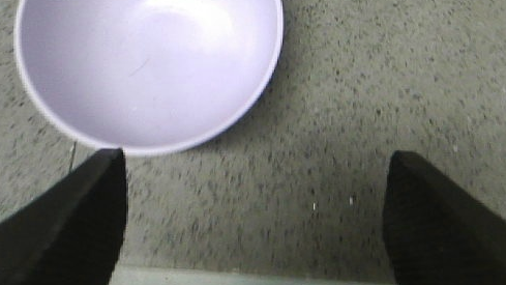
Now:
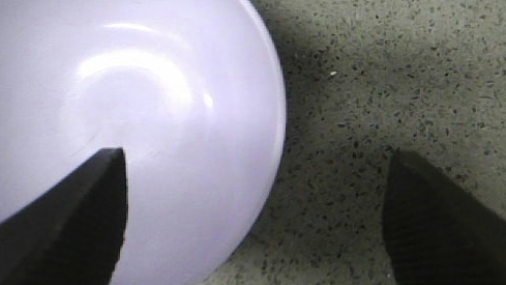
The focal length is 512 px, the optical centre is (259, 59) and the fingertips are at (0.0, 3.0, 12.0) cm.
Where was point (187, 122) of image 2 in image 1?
[213, 46]
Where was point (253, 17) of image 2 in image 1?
out of view
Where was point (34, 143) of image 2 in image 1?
[106, 57]
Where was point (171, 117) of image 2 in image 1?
[202, 42]
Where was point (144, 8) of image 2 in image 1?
out of view
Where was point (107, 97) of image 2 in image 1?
[158, 28]
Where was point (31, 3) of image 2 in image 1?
out of view
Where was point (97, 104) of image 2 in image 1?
[151, 32]
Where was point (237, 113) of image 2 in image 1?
[248, 39]
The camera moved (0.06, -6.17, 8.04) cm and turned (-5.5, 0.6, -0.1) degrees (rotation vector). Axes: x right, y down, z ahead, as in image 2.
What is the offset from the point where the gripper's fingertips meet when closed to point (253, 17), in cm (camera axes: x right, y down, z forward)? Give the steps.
Match in image 1: out of view, so can't triangulate
Depth by eye: about 18.7 cm
Right of the camera = (x - centre x) * depth / focal length = (253 - 259) * 18.7 / 512 = -0.2 cm
Down from the camera = (y - centre y) * depth / focal length = (17 - 59) * 18.7 / 512 = -1.5 cm
Offset = (right, down, depth) - fingertips = (-0.2, -1.5, 18.7) - (0.0, 3.0, 12.0) = (-0.2, -4.5, 6.7) cm
Between the fingers? no
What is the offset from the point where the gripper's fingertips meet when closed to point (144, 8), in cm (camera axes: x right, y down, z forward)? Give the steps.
Match in image 1: out of view, so can't triangulate
Depth by eye: about 21.9 cm
Right of the camera = (x - centre x) * depth / focal length = (144 - 259) * 21.9 / 512 = -4.9 cm
Down from the camera = (y - centre y) * depth / focal length = (8 - 59) * 21.9 / 512 = -2.2 cm
Offset = (right, down, depth) - fingertips = (-4.9, -2.2, 21.9) - (0.0, 3.0, 12.0) = (-4.9, -5.2, 9.9) cm
Between the fingers? no
